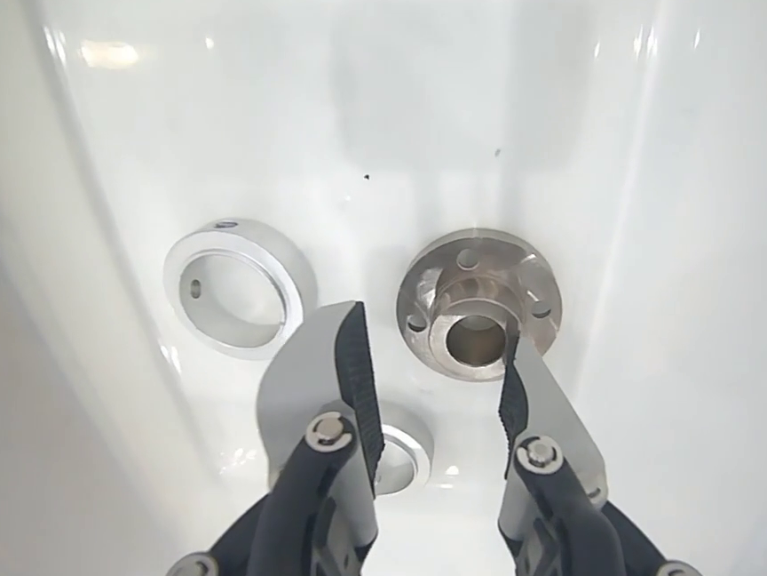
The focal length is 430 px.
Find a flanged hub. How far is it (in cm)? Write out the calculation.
Pixel: (478, 313)
Edge pixels: (406, 344), (547, 265)
Span in the image = √((547 - 406)² + (344 - 265)²) = 162 px
True span ≈ 5.4 cm
Distance from the camera = focal length · true span / span in the image = 430 · 5.4 / 162 = 14.3 cm
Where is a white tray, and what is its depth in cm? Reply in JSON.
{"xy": [450, 78], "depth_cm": 11.5}
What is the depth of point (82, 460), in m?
0.193
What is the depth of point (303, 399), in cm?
10.3
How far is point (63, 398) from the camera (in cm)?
18.2
